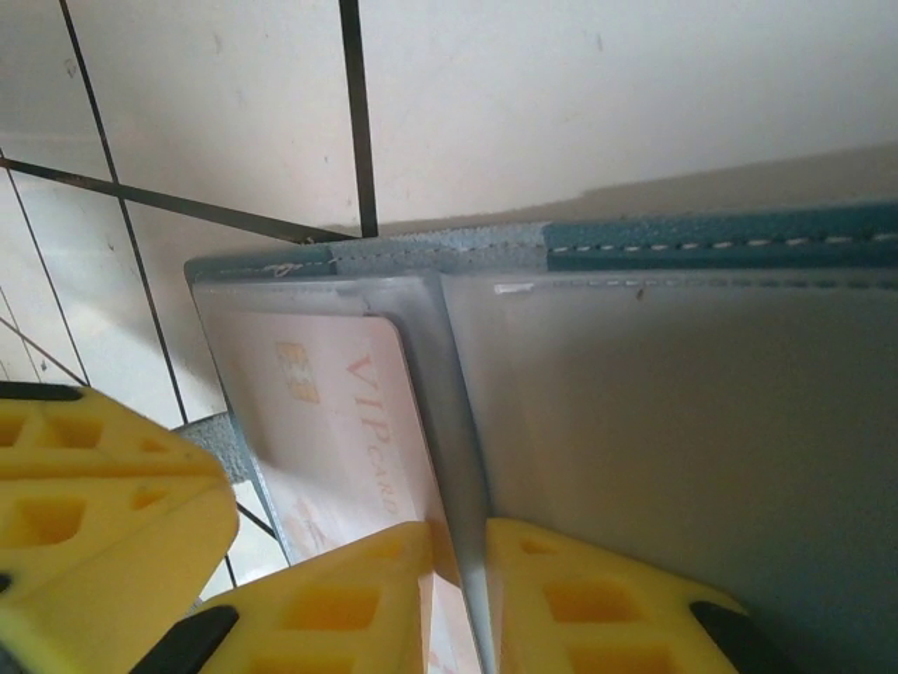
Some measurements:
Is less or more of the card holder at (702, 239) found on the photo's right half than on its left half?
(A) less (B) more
B

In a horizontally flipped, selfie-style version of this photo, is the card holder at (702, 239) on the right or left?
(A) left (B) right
A

